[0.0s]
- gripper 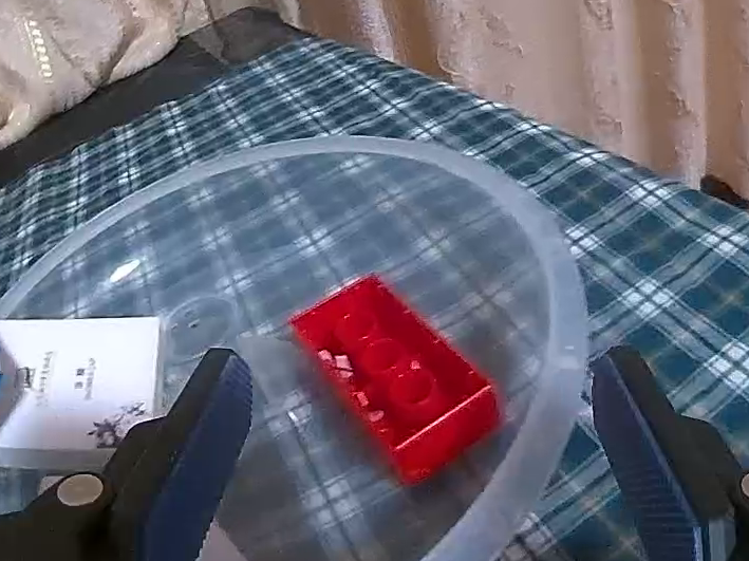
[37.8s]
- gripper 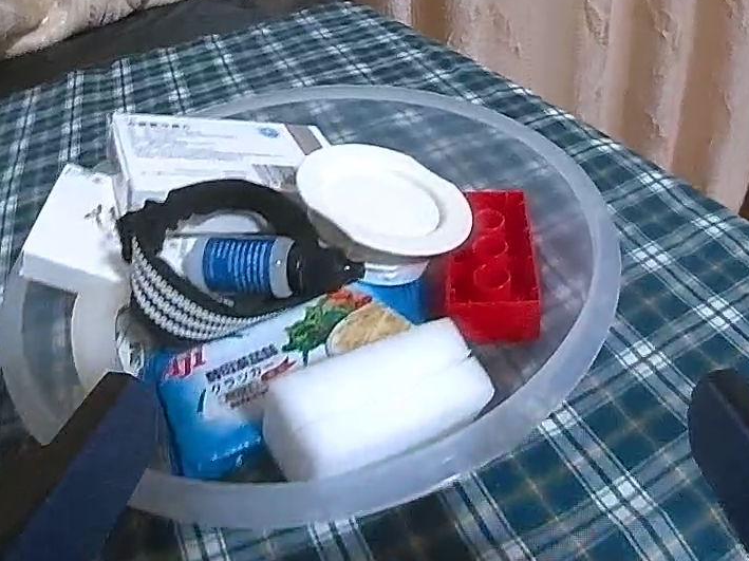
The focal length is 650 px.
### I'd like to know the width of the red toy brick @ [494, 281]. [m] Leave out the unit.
0.034

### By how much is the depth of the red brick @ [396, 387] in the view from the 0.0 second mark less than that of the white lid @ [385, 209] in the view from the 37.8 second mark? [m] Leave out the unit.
0.062

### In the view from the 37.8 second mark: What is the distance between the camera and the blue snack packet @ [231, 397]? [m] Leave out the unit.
0.179

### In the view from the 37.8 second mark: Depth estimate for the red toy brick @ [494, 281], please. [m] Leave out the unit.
0.223

